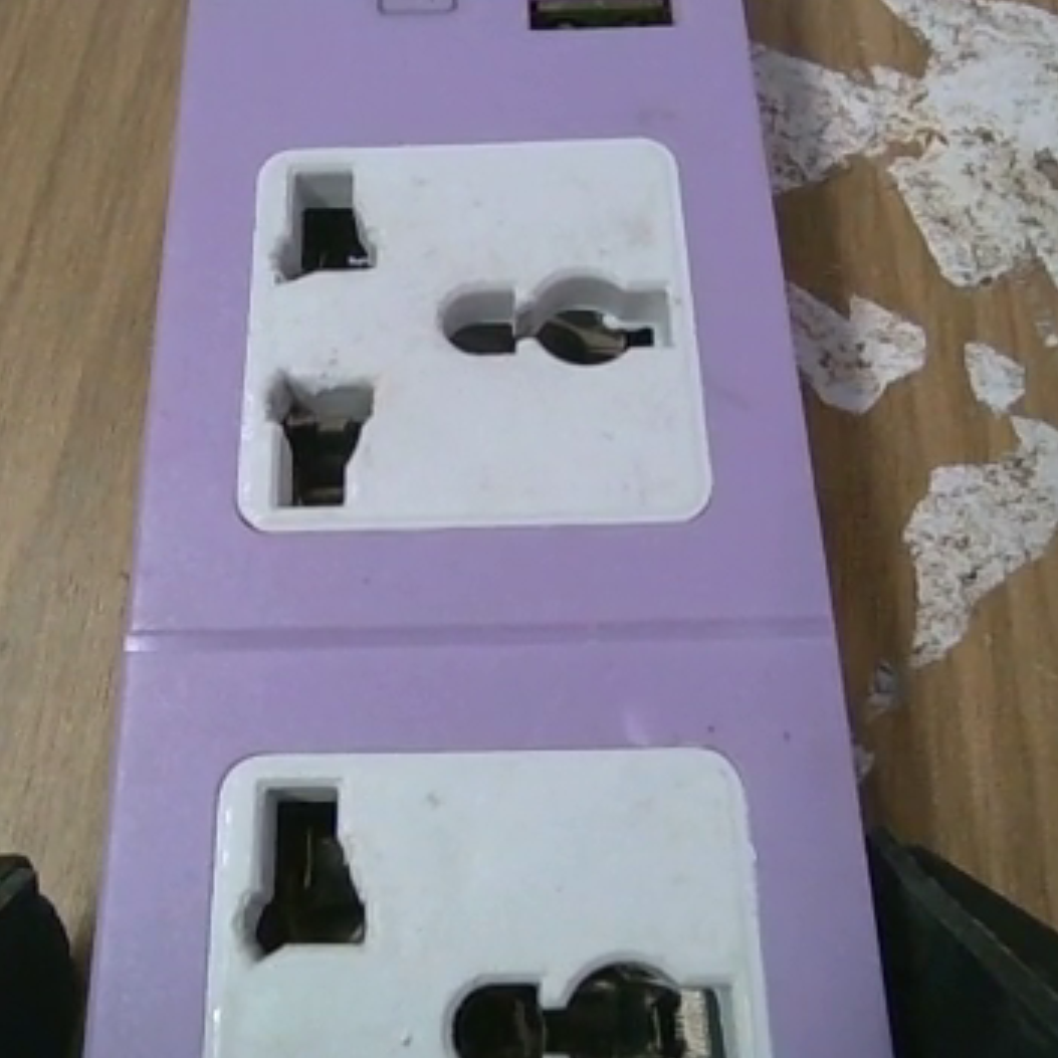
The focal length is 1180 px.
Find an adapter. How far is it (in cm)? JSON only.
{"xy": [489, 929], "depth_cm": 7.3}
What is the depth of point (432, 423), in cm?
8.7
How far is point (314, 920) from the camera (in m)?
0.08
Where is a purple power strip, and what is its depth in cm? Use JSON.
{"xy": [369, 34], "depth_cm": 10.2}
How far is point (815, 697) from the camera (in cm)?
7.9
